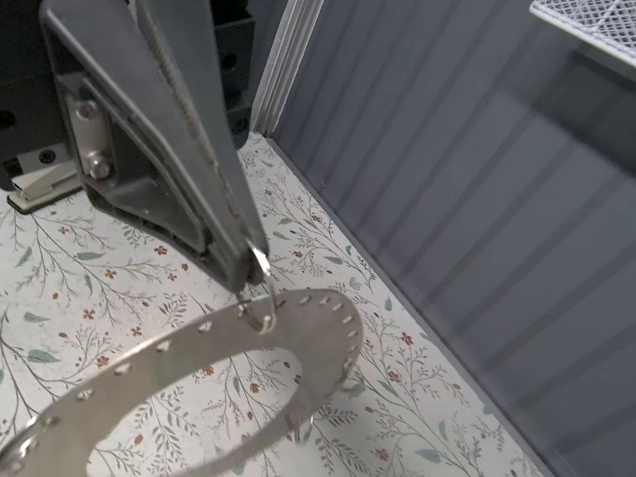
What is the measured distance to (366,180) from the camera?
74.9cm

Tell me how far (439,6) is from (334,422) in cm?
53.9

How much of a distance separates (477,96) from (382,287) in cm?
27.1

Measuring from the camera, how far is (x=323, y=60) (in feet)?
2.63

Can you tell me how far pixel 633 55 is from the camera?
0.39m

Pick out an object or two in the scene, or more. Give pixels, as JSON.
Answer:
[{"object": "keyring", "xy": [50, 468]}]

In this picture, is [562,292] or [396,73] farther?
[396,73]

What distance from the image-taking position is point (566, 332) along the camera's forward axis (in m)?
0.56

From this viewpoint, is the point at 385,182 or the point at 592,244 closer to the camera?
the point at 592,244

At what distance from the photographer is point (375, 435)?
46.1 cm

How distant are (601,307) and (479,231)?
5.96 inches

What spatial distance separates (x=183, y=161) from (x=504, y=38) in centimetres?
58.7

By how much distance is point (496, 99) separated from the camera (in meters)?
0.59

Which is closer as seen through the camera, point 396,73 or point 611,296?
point 611,296

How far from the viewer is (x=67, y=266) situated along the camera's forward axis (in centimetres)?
42.1

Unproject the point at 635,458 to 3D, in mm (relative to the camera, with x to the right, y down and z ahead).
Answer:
(330, 225, 517)

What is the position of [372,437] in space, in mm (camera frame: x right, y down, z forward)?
(56, 205, 458)

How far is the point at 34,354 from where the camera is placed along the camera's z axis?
1.100 ft
